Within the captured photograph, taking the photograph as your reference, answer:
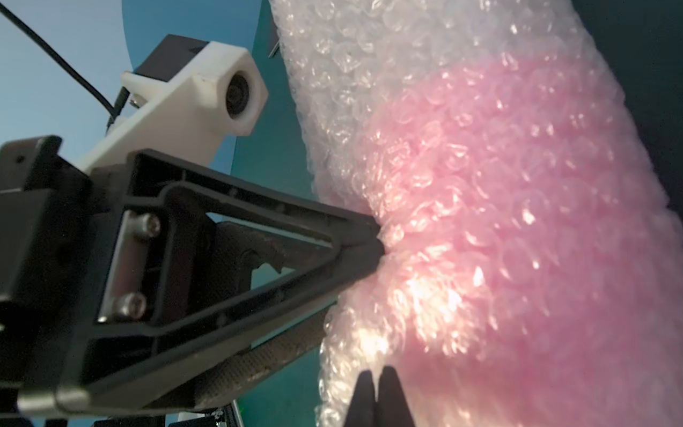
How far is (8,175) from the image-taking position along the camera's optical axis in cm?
10.0

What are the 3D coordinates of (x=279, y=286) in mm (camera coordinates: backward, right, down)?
(-101, -16, 18)

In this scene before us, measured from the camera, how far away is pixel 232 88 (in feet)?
0.522

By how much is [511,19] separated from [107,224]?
12.3 centimetres

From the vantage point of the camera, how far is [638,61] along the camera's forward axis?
12.0 cm

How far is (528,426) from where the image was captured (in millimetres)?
79

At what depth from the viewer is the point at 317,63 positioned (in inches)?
4.88

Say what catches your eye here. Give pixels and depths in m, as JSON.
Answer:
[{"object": "hot-pink plastic goblet", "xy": [512, 222], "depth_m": 0.085}]

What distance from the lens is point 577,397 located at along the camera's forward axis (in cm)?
7.6

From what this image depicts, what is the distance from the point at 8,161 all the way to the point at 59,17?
652 mm

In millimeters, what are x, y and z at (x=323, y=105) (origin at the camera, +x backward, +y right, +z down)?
(-124, -6, -35)

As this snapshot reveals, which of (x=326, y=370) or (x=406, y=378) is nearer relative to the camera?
(x=406, y=378)

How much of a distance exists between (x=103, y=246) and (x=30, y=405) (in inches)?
1.35

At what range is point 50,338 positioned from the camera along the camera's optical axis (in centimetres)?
9.1

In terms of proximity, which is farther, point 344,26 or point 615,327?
point 344,26

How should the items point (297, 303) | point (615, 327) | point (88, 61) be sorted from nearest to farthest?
point (615, 327) < point (297, 303) < point (88, 61)

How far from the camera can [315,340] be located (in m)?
0.127

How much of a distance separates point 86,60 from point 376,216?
27.16 inches
